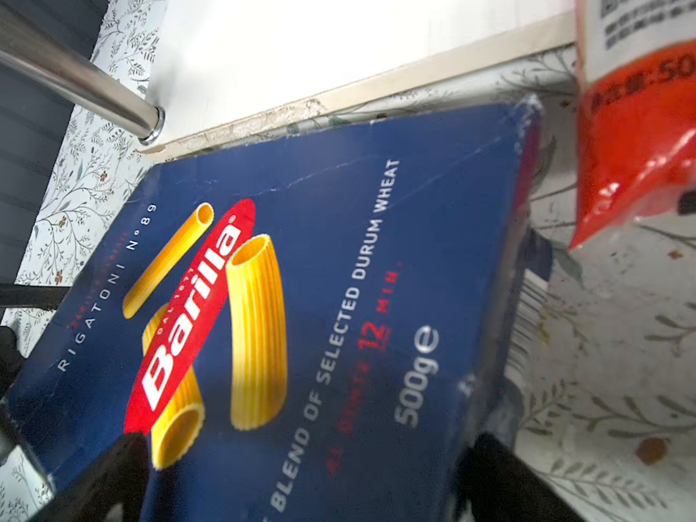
Input: Out of point (197, 344) and point (389, 74), which one is the farther away?
Output: Point (389, 74)
Input: Out of point (219, 83) and point (447, 47), which one is the farther away?
Output: Point (219, 83)
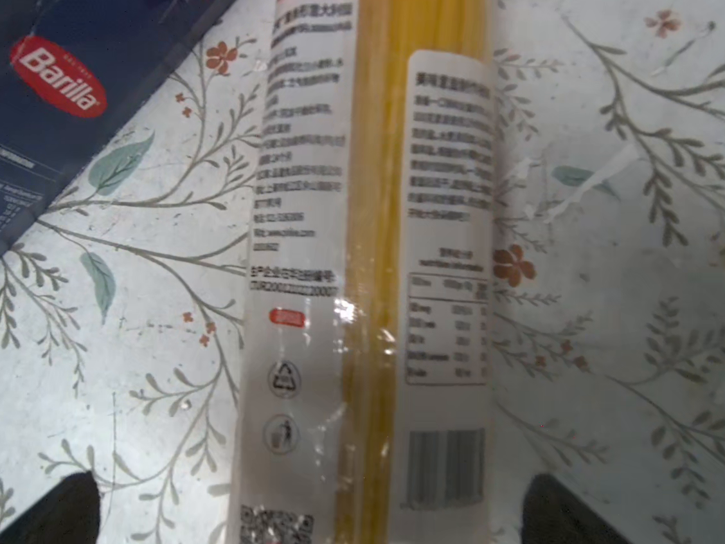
Input: Out of point (424, 359) and point (223, 138), which one is the farther away?
Output: Point (223, 138)
Input: Out of point (355, 425) and point (711, 205), which one is the farther away?
Output: Point (711, 205)
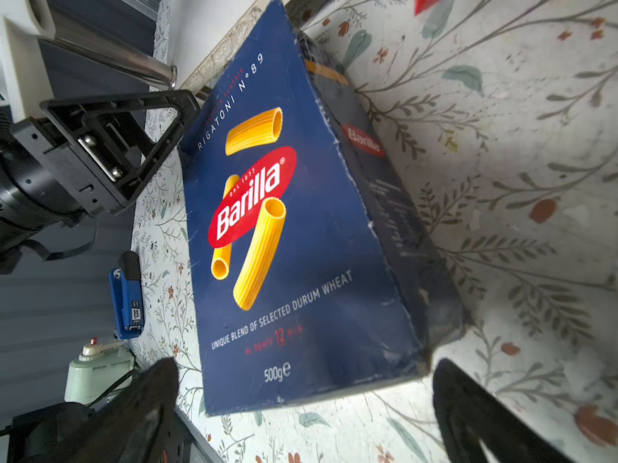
Input: Out of point (167, 334) and point (597, 93), which one is the farther away?
Output: Point (167, 334)
Input: Out of point (510, 348) and point (335, 416), which one is the farther away?
Output: Point (335, 416)
